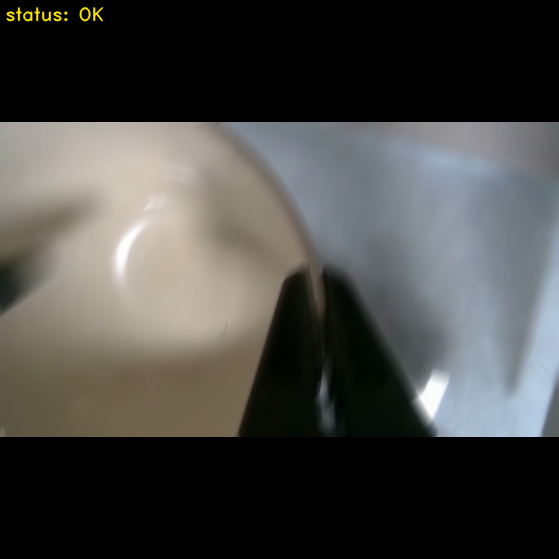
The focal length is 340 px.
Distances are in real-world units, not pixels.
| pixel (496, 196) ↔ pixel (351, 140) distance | 11.3 inches. |
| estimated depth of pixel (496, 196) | 23.7 inches. |
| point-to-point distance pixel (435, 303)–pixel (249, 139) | 19.4 inches. |
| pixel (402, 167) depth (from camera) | 24.9 inches. |
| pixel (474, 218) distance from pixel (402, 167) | 6.4 inches. |
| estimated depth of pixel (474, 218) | 24.1 inches. |
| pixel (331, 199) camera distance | 26.3 inches. |
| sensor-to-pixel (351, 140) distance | 25.4 inches. |
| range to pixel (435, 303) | 25.3 inches. |
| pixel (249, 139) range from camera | 27.0 inches. |
